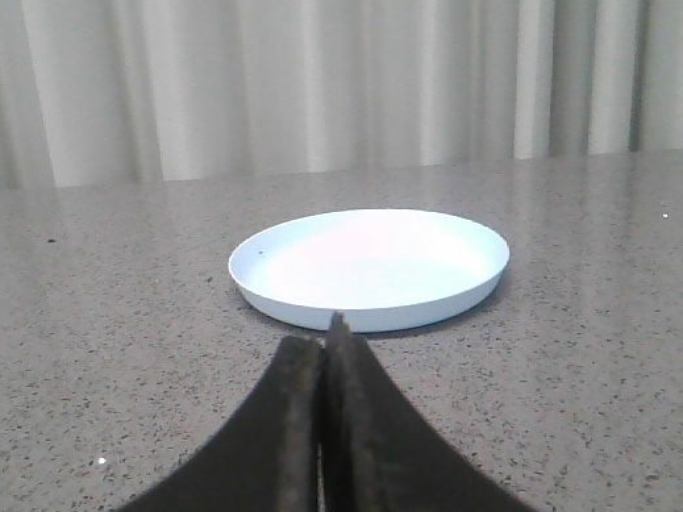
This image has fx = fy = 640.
* **closer to viewer the spot at pixel (342,485) vs the spot at pixel (248,224):** The spot at pixel (342,485).
* **more distant: the spot at pixel (177,442) or the spot at pixel (33,99):** The spot at pixel (33,99).
* **the spot at pixel (320,406) camera distance:** 10.7 centimeters.
* **the spot at pixel (574,42) camera distance:** 69.3 centimeters.
* **the spot at pixel (262,159) distance from lens:** 74.2 centimeters.
* **est. distance the spot at pixel (33,99) to the spot at pixel (262,159):** 26.3 centimeters.
